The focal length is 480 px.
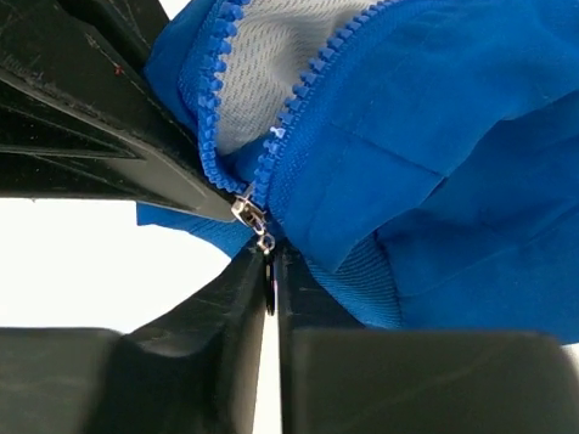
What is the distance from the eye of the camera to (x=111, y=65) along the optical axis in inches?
3.45

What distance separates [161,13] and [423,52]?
0.193ft

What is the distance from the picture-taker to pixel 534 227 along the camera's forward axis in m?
0.173

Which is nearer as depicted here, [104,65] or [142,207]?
[104,65]

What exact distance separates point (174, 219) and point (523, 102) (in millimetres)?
99

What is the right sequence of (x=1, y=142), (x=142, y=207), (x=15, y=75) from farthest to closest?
1. (x=142, y=207)
2. (x=1, y=142)
3. (x=15, y=75)

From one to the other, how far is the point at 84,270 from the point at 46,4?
346mm

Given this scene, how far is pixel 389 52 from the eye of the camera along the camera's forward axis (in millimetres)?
108

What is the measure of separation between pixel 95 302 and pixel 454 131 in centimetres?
35.5

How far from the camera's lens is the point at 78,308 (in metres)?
0.396

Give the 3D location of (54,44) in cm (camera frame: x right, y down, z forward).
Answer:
(-3.9, -2.8, 7.6)

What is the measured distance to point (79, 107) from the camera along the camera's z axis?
8.3 cm

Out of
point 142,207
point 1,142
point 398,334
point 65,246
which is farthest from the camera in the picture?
point 65,246

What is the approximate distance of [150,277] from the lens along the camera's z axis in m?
0.360

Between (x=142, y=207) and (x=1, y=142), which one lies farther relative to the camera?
(x=142, y=207)

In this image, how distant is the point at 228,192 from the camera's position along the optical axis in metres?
0.122

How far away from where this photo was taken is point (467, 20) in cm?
11.0

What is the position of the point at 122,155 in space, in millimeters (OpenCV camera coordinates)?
(-38, -14, 109)

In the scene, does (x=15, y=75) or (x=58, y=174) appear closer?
(x=15, y=75)

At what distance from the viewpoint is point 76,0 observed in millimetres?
84

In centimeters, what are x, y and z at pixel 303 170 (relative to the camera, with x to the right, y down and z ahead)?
(0.3, -1.1, 11.0)

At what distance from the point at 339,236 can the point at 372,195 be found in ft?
0.043

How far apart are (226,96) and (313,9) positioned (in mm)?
30
